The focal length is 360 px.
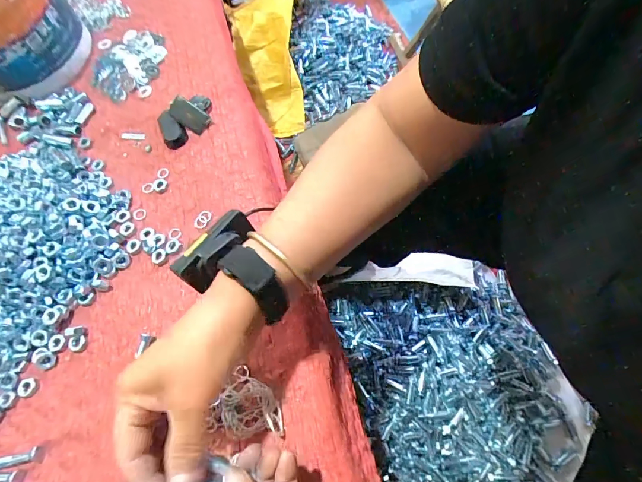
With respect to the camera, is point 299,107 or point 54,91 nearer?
point 54,91

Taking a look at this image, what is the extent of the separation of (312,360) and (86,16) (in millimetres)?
675

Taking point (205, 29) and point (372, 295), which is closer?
point (205, 29)

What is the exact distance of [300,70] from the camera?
1.009 m

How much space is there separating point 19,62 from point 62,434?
1.567 feet

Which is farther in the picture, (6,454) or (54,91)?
(54,91)

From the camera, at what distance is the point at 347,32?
41.97 inches

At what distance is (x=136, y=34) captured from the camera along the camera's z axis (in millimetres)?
557

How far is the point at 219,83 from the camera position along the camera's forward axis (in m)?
0.480

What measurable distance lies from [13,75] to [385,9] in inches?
41.93

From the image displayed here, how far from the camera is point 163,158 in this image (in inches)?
17.63

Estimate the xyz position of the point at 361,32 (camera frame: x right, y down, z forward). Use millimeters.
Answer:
(121, -628, 1071)

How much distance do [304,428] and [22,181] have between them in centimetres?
43.2

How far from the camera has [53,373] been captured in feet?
1.161

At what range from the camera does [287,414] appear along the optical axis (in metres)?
0.308

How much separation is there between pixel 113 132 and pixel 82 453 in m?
0.381

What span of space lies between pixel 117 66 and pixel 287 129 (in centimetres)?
51.1

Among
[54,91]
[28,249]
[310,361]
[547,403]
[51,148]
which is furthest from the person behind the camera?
[547,403]

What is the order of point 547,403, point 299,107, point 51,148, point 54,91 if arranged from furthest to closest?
point 299,107
point 547,403
point 54,91
point 51,148

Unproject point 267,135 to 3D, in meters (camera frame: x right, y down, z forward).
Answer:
(-0.082, -0.164, 0.551)

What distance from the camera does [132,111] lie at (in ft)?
1.628

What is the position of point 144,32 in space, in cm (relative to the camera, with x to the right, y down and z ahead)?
(-27.6, -32.5, 55.5)

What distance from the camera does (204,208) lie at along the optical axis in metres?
0.408
